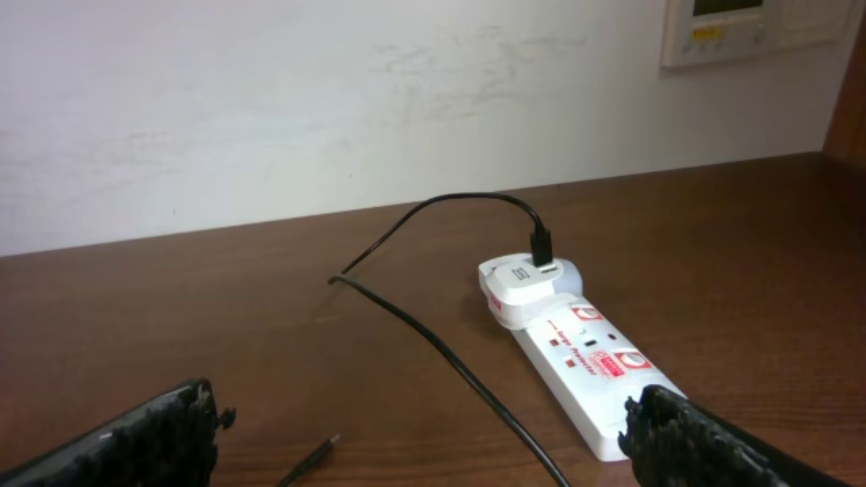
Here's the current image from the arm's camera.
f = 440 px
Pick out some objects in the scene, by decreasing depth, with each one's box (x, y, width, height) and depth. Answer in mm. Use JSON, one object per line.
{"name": "black USB cable", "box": [329, 192, 241, 295], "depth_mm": 333}
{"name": "white power strip", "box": [479, 254, 206, 207], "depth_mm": 287}

